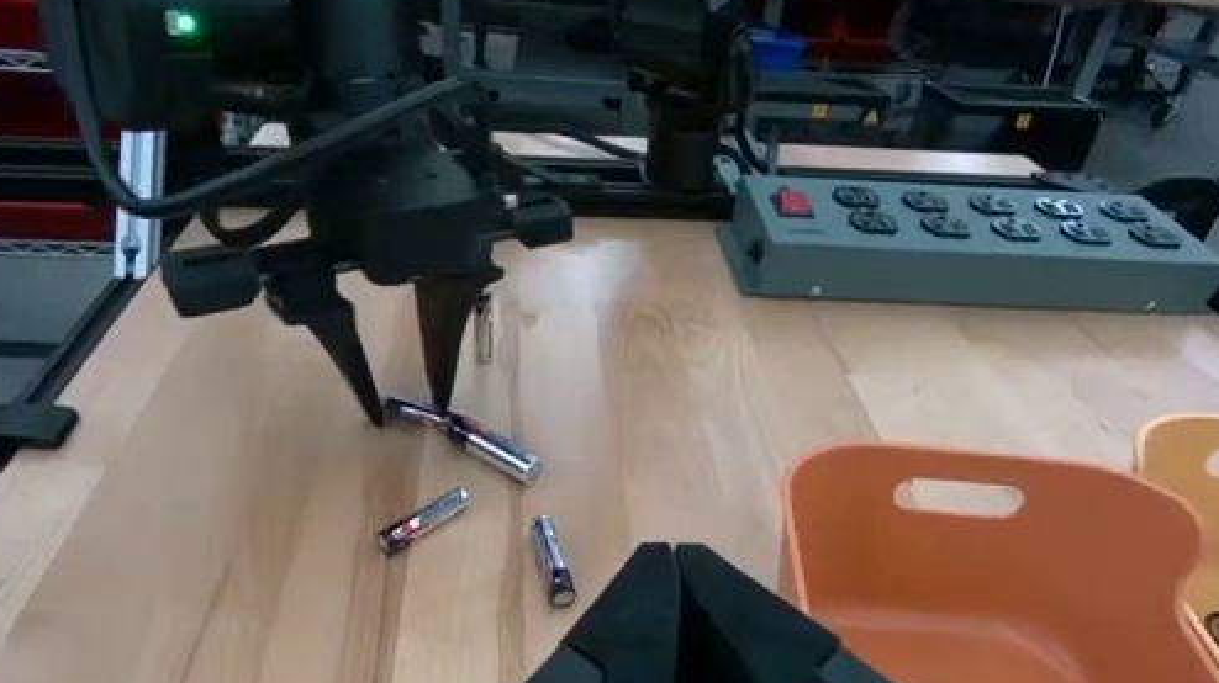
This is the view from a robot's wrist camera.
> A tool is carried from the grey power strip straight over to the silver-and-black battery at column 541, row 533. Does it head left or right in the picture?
left
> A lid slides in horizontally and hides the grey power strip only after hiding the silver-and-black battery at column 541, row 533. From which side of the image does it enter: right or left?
left
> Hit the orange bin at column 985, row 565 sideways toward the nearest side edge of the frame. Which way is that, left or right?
right
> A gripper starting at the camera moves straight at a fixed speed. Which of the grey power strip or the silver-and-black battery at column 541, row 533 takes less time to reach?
the silver-and-black battery
